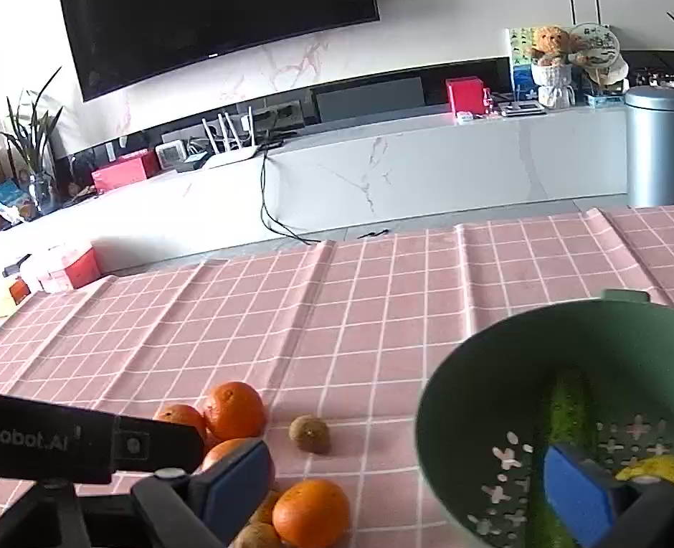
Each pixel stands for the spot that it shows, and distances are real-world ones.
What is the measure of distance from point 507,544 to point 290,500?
0.122 m

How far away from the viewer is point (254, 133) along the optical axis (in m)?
2.002

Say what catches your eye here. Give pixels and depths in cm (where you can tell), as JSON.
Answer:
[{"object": "cucumber", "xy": [568, 412], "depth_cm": 26.2}, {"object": "kiwi", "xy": [309, 435], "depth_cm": 34.9}, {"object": "yellow pear", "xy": [668, 473]}]

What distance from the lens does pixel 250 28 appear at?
1765 mm

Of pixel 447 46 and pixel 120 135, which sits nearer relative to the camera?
pixel 447 46

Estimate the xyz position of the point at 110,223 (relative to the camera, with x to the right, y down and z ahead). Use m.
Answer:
(-0.900, -0.211, 2.000)

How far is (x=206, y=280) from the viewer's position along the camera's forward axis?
2.230ft

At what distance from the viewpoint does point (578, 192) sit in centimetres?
171.0

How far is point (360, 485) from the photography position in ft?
1.051

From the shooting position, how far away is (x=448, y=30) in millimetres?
1778

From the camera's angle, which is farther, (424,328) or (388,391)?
(424,328)

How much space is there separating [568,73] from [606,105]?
17.3cm

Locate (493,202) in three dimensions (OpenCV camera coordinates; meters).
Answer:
(0.529, -0.250, 1.778)

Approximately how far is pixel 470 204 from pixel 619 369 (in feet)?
5.080

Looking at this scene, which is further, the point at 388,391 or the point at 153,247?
the point at 153,247

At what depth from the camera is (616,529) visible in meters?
0.067

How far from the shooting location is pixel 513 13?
171.0 centimetres

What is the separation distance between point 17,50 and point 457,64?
6.197ft
